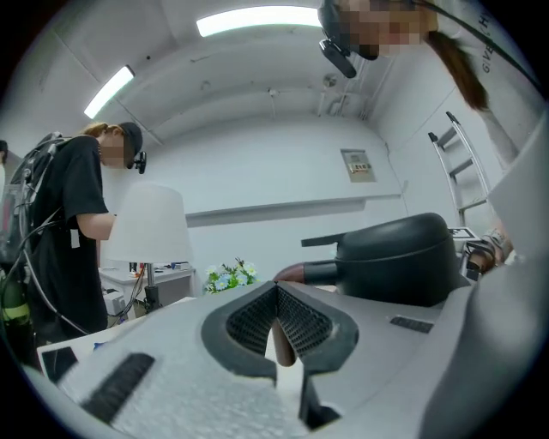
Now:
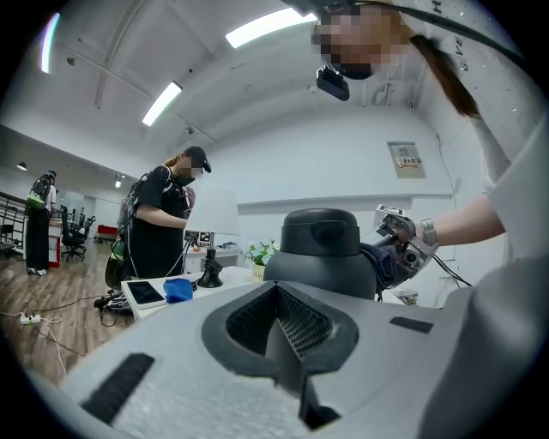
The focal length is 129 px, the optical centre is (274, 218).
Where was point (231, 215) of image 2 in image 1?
[175, 231]
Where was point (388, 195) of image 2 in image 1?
[342, 198]
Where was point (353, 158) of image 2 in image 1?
[309, 164]
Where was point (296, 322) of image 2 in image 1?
on the gripper
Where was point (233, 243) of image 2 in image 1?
[184, 262]
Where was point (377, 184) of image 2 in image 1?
[332, 189]
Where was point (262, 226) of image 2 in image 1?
[216, 238]
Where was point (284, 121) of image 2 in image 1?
[239, 124]
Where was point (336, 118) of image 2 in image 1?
[292, 125]
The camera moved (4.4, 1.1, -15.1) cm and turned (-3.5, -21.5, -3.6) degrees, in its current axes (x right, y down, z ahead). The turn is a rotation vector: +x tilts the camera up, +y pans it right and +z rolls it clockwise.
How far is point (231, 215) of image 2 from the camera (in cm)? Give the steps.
Match in image 1: (175, 231)
Lens distortion: too large to triangulate
Depth ≈ 48.0 cm
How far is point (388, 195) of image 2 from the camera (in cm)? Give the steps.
Match in image 1: (342, 198)
Lens distortion: too large to triangulate
Depth ≈ 127.3 cm
